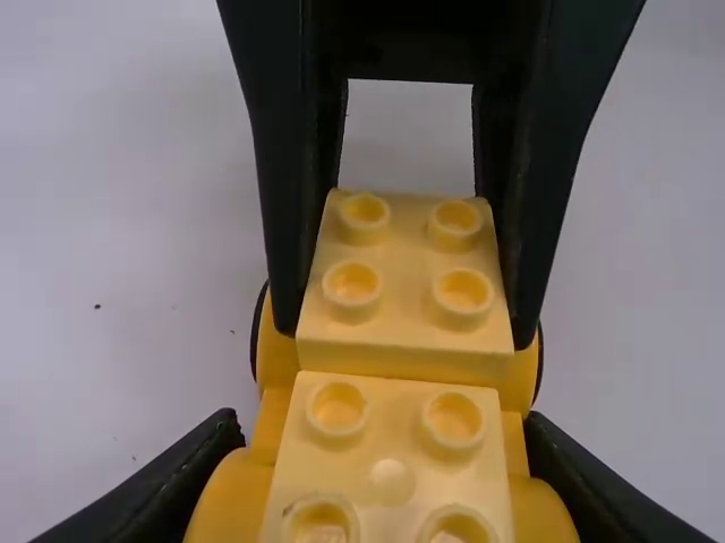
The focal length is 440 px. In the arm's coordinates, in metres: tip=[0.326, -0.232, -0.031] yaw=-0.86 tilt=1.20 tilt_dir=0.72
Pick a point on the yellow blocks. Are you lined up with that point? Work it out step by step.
Yellow blocks: pixel (408, 318)
Spot straight below the gripper: (374, 436)
Offset right in the picture ~ 0.006 m
Offset up in the picture ~ 0.004 m
Picture right, in the arm's axes = (cos(yaw), sin(yaw)) = (cos(-0.86), sin(-0.86)) = (0.652, -0.758)
Picture up, in the arm's axes = (-sin(yaw), cos(yaw)) = (0.758, 0.652)
Move = offset right * picture right + offset up * picture up = 0.006 * (0.652, -0.758) + 0.004 * (0.758, 0.652) = (0.007, -0.002) m
Goal = tip + move = (0.326, -0.232) + (0.007, -0.002) = (0.333, -0.234) m
Distance to move = sqrt(0.007**2 + (-0.002)**2) = 0.007 m
Lined up (within 0.02 m)? 0.007 < 0.02, so yes
